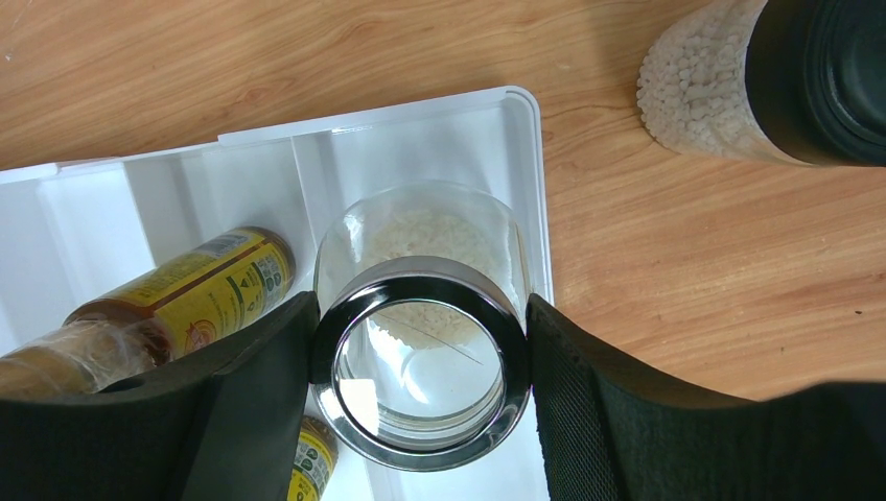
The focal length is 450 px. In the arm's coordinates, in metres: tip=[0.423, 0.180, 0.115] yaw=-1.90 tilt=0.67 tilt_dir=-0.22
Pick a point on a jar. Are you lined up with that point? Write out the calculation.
Jar: at (419, 354)
Spot straight below the gripper: (420, 306)
Gap right in the picture ≈ 0.001 m
Gap up in the picture ≈ -0.009 m
Picture right, in the arm's axes = (cos(yaw), sin(yaw)) = (cos(-1.90), sin(-1.90)) = (-0.323, -0.946)
Picture up, in the arm's axes = (-sin(yaw), cos(yaw)) = (0.946, -0.323)
Move = gap right × picture right + gap up × picture up = 0.001 × (-0.323, -0.946) + (-0.009) × (0.946, -0.323) = (-0.009, 0.002) m
Goal = tip + move = (0.423, 0.180) + (-0.009, 0.002) = (0.414, 0.182) m
Length of the move = √((-0.009)² + 0.002²) = 0.009 m
Lined up (within 0.02 m)? 0.009 < 0.02, so yes
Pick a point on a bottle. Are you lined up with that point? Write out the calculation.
Bottle: at (194, 300)
Spot straight below the gripper: (420, 306)
Gap right in the picture ≈ -0.081 m
Gap up in the picture ≈ 0.000 m
Picture right, in the arm's axes = (cos(yaw), sin(yaw)) = (cos(-1.90), sin(-1.90)) = (-0.323, -0.946)
Picture up, in the arm's axes = (-sin(yaw), cos(yaw)) = (0.946, -0.323)
Move = gap right × picture right + gap up × picture up = -0.081 × (-0.323, -0.946) + 0.000 × (0.946, -0.323) = (0.026, 0.077) m
Goal = tip + move = (0.423, 0.180) + (0.026, 0.077) = (0.449, 0.257) m
Length of the move = √(0.026² + 0.077²) = 0.081 m
Lined up (within 0.02 m)? 0.081 ≥ 0.02, so no
